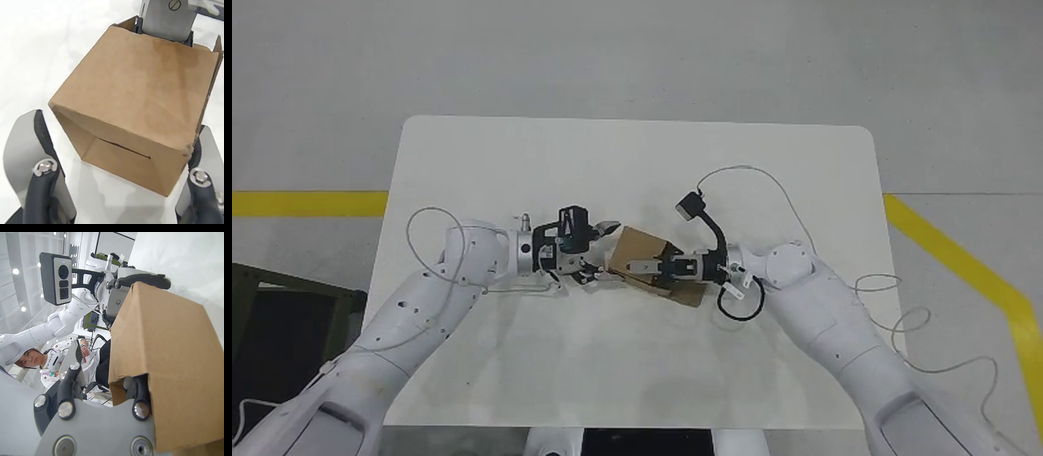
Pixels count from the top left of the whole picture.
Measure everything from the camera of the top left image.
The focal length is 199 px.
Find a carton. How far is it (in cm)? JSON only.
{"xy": [140, 95], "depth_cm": 11.1}
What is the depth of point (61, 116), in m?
0.117
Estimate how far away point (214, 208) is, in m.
0.076
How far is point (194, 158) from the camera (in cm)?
10.2
